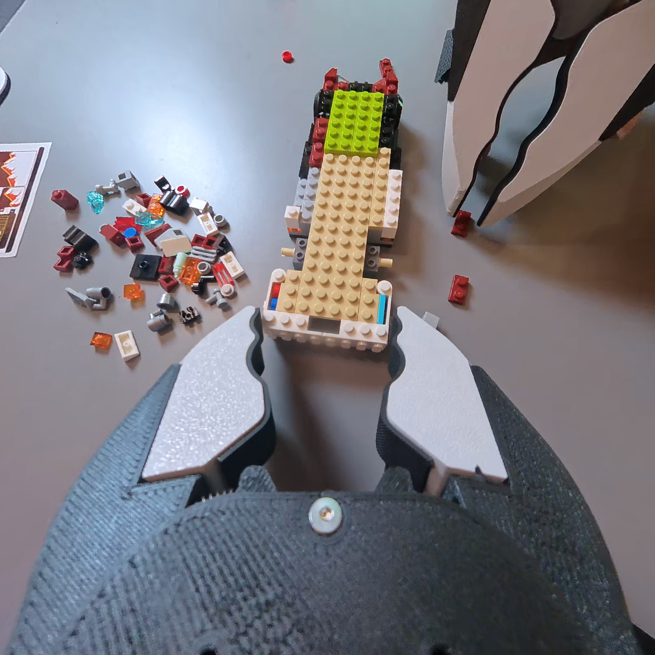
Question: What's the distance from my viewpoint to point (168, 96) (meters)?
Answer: 0.217

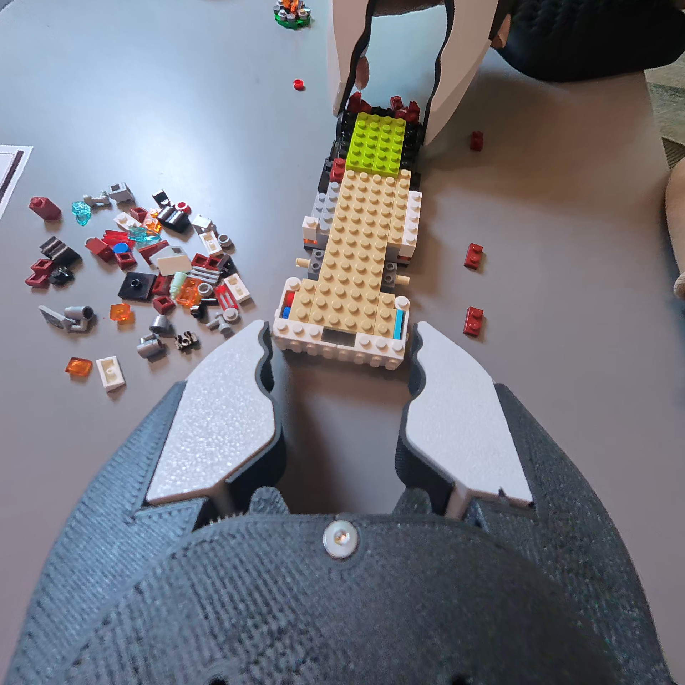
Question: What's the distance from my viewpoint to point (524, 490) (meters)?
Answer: 0.062

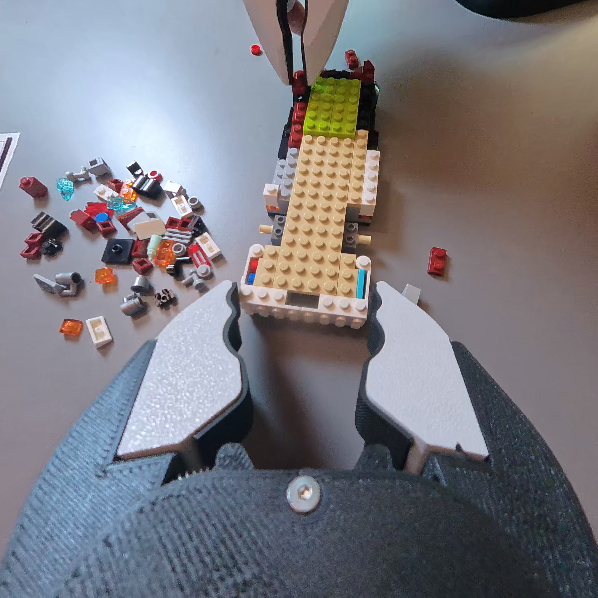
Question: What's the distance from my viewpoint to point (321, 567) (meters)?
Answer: 0.041

